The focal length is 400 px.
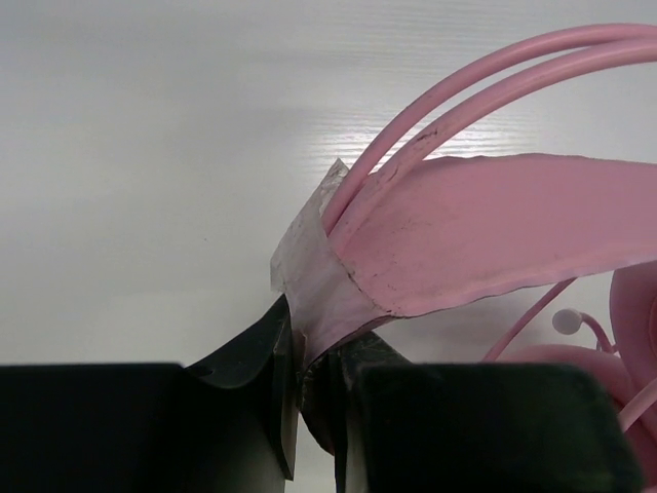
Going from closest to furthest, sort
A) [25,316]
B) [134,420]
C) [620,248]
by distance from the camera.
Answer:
[134,420] → [620,248] → [25,316]

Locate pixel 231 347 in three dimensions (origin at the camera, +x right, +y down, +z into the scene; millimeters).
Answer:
(-22, 21, 87)

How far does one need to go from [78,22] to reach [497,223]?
0.994 feet

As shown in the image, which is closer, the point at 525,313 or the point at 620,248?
the point at 620,248

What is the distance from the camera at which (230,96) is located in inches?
10.58

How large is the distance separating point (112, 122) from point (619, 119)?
13.96 inches

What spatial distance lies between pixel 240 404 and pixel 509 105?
0.974ft

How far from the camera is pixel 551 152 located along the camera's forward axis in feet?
0.930

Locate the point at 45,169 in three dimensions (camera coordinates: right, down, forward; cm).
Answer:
(-18.6, -5.3, 25.8)

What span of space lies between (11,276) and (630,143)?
43.4 cm

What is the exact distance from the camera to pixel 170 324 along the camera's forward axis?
0.855 feet

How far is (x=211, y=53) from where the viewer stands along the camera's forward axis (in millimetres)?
269

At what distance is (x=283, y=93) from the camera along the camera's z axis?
0.890 feet

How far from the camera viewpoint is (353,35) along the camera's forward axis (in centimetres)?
27.6

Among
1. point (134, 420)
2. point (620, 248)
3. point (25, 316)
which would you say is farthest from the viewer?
point (25, 316)

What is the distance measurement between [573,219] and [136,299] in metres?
0.250

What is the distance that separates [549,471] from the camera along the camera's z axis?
0.100ft

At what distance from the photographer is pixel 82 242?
25.8 cm

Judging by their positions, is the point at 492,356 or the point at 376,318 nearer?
the point at 376,318

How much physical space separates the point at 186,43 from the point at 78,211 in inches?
5.19

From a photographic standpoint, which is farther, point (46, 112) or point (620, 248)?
point (46, 112)

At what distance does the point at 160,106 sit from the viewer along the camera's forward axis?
26.5 cm

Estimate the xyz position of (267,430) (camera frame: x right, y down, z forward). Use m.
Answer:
(-0.011, 0.030, 0.068)
